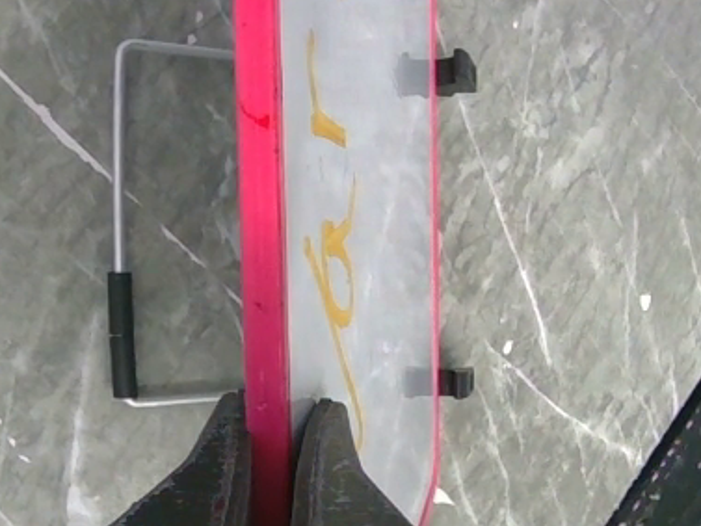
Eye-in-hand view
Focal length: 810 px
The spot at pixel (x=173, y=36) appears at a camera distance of 13.8 inches.
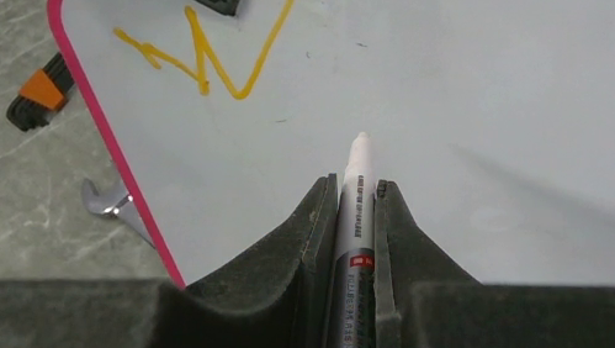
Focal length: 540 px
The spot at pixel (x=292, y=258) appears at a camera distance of 3.6 inches.
